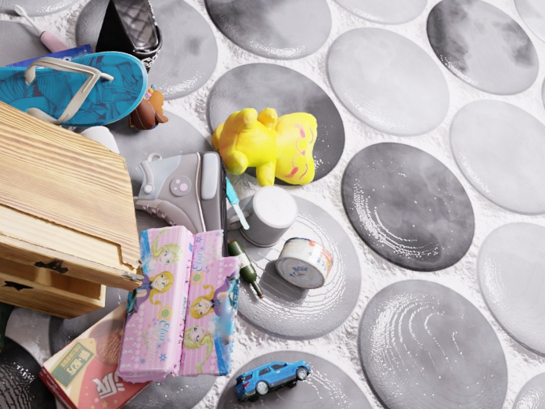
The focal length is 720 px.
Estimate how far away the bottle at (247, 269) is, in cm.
116.4
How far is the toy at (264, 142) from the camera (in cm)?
123.2
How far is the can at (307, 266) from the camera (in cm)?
116.0
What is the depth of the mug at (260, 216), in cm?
119.0
